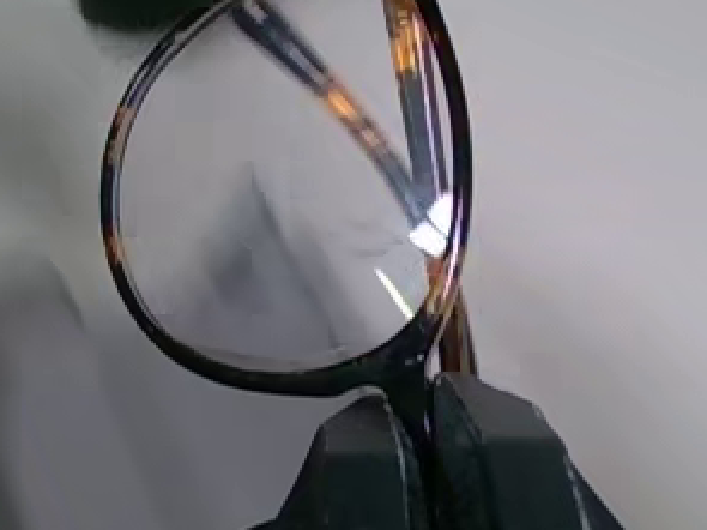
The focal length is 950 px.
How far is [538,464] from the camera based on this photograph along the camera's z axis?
74 millimetres

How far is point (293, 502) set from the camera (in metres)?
0.073

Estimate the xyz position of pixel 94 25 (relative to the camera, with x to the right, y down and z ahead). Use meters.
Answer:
(-0.102, -0.094, 0.378)

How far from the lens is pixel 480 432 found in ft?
0.255

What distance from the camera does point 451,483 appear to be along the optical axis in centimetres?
7.7

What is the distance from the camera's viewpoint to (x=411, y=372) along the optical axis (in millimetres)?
100

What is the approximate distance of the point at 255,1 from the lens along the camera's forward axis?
135mm

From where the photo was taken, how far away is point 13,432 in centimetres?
24.8

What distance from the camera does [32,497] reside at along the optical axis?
23.4cm

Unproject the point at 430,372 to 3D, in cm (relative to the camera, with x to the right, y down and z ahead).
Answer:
(0.8, 1.2, 10.3)
